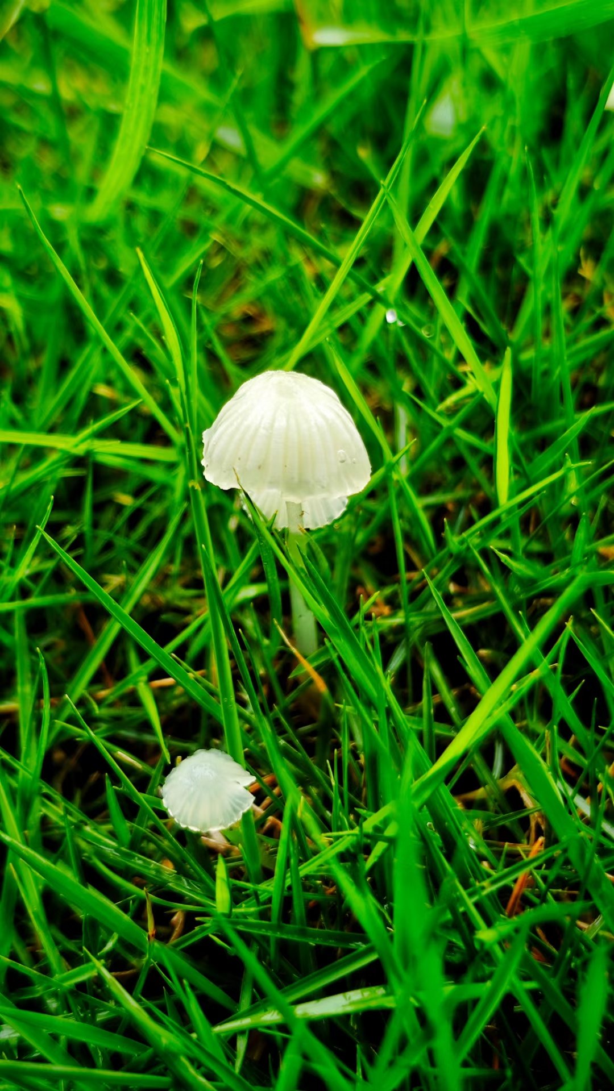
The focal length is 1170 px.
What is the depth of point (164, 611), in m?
0.174
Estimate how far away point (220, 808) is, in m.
0.133
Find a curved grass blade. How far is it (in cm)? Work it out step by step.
Pixel: (98, 325)
Opposite edges: (17, 186), (173, 441)
Span in the image = sqrt((173 - 17)^2 + (441 - 186)^2) = 299 px
True span ≈ 4.1 cm
Depth = focal length * true span / span in the image = 1170 * 4.1 / 299 = 16.0 cm
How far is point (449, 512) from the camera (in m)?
0.179
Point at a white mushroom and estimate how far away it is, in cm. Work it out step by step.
Pixel: (287, 461)
Opposite edges: (270, 371), (314, 650)
Span in the image = sqrt((314 - 270)^2 + (650 - 371)^2) = 282 px
True span ≈ 3.6 cm
Depth = focal length * true span / span in the image = 1170 * 3.6 / 282 = 14.9 cm
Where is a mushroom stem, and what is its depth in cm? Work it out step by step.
Pixel: (295, 595)
Opposite edges: (289, 501), (306, 654)
Span in the image = sqrt((306 - 289)^2 + (654 - 501)^2) = 154 px
True span ≈ 2.1 cm
Depth = focal length * true span / span in the image = 1170 * 2.1 / 154 = 16.0 cm
